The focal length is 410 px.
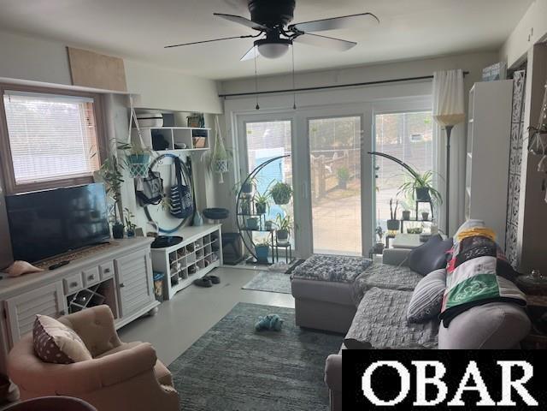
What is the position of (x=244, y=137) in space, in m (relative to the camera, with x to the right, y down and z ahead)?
(-0.41, -0.94, 5.59)

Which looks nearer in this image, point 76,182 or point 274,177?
point 76,182

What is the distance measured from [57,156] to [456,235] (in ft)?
10.9

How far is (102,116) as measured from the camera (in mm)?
3854

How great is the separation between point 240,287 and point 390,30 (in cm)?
296

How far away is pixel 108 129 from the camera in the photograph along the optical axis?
12.7 feet

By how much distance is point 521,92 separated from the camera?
2.93 meters

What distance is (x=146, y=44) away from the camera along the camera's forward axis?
3188 mm

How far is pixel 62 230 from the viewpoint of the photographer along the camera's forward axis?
10.6 feet

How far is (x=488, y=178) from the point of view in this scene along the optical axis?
3.31m

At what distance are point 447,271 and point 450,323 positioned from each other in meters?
0.85

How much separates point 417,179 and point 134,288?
314cm

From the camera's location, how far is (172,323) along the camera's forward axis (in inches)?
146

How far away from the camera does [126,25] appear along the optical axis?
2.66 m

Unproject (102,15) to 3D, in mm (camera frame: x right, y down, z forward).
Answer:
(-1031, -1145, 2453)

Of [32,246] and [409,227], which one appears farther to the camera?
[409,227]

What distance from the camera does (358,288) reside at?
3.23 meters

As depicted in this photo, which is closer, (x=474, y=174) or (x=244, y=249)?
(x=474, y=174)

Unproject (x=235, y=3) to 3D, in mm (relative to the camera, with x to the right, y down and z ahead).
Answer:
(-217, -1147, 2312)

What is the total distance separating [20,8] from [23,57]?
0.73 metres

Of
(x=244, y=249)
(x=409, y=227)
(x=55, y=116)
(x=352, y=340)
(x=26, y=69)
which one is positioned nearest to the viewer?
(x=352, y=340)

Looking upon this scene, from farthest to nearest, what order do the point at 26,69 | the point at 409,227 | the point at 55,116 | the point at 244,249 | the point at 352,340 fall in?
the point at 244,249 → the point at 409,227 → the point at 55,116 → the point at 26,69 → the point at 352,340

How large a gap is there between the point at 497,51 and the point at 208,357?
4.02 m
